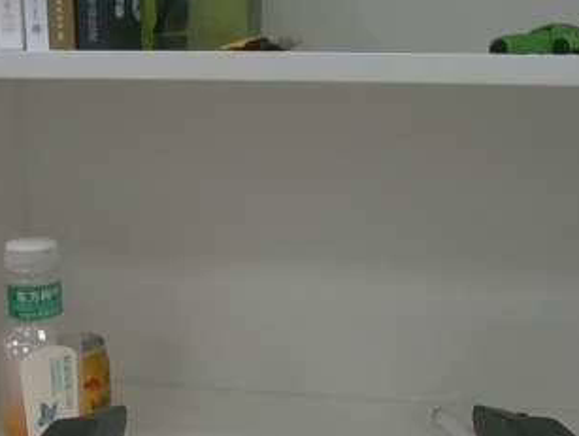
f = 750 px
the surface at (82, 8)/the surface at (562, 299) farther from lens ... the surface at (562, 299)
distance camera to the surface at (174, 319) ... 77.2 cm
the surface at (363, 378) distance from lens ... 76.1 cm
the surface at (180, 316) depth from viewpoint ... 77.1 cm
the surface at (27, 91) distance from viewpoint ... 74.0 cm
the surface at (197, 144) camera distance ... 73.2 cm
